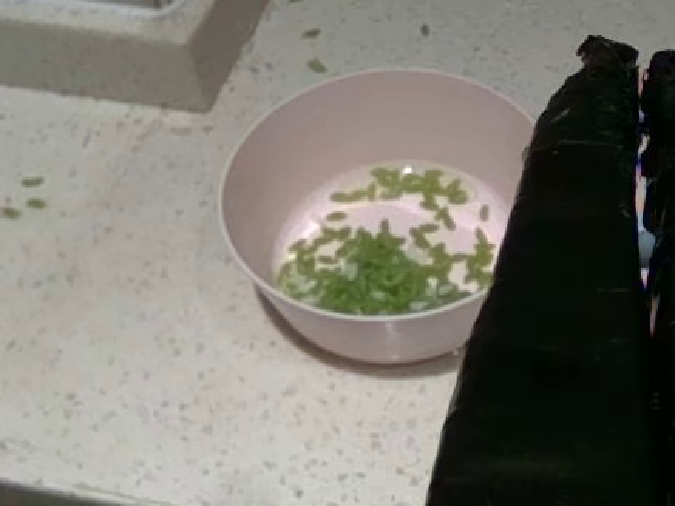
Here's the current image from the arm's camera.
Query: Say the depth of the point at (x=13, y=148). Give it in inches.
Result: 18.1 inches
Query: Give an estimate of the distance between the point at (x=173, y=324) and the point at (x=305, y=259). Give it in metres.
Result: 0.052 metres
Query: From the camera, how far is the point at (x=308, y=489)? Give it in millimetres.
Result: 344 millimetres
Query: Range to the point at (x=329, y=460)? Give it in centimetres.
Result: 35.0 centimetres
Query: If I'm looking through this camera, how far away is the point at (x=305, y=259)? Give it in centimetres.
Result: 39.8 centimetres
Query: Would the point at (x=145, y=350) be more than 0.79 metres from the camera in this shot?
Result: no
